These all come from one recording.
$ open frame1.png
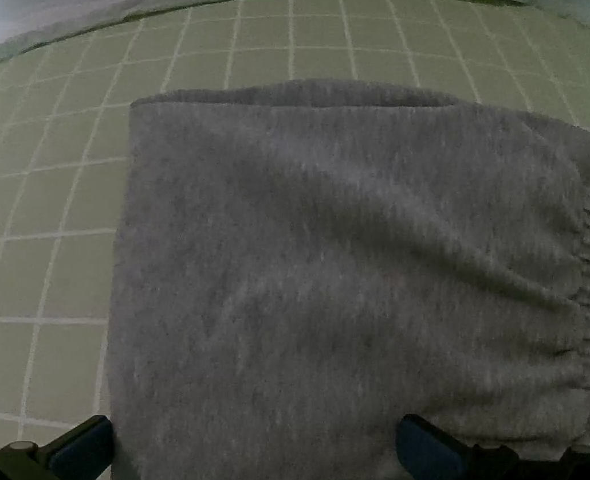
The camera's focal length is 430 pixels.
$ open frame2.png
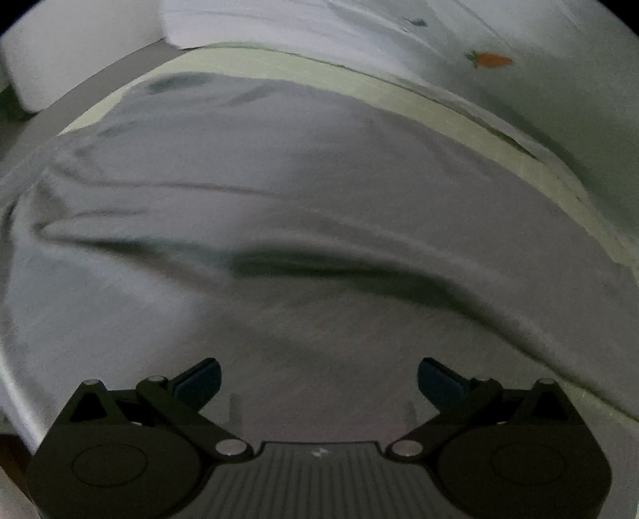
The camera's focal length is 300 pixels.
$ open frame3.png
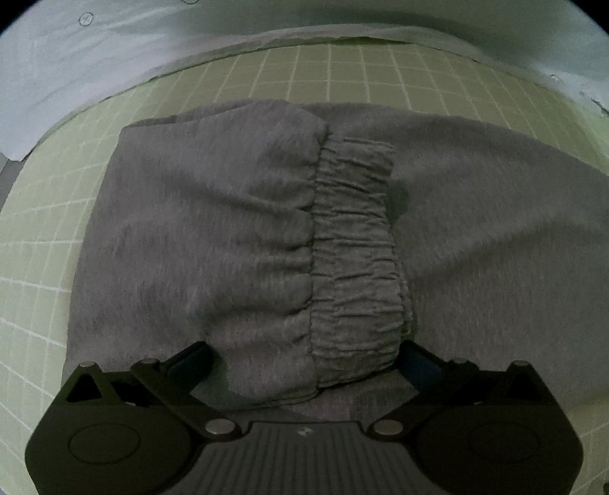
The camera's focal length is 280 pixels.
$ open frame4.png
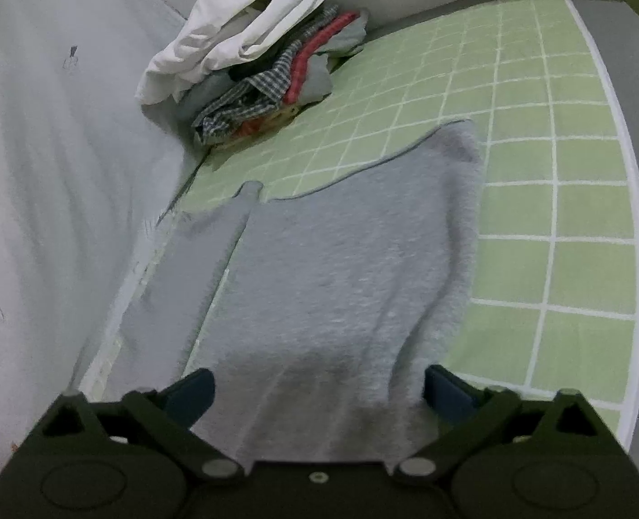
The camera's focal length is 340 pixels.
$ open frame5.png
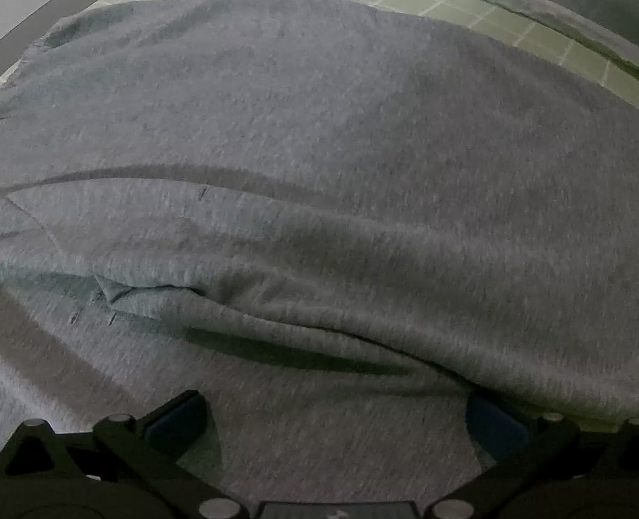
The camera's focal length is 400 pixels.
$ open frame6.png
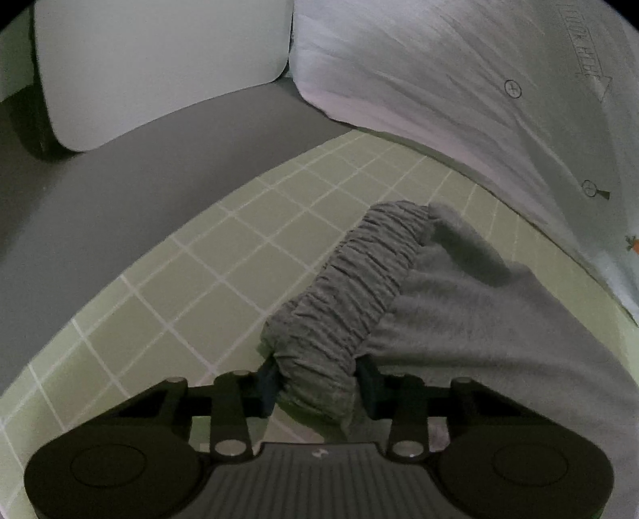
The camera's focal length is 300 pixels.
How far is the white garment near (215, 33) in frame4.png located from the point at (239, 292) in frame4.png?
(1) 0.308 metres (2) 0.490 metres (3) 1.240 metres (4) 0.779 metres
1

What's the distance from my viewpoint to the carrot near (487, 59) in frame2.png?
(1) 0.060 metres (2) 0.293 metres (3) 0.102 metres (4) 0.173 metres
2

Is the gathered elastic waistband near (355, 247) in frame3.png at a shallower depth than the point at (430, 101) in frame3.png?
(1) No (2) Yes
2

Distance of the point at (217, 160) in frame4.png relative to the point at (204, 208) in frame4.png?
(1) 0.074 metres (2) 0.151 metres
2

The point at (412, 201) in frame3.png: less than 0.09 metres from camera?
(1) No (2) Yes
1

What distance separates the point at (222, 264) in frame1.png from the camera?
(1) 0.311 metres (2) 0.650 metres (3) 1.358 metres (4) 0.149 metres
4

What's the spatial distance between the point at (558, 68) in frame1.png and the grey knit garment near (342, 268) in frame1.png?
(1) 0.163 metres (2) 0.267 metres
2

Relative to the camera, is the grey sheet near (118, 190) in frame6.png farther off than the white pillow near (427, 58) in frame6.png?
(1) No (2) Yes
1

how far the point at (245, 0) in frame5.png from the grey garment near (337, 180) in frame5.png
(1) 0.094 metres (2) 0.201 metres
2

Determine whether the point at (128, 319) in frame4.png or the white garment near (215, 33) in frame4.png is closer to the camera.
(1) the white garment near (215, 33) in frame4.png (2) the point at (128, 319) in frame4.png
1

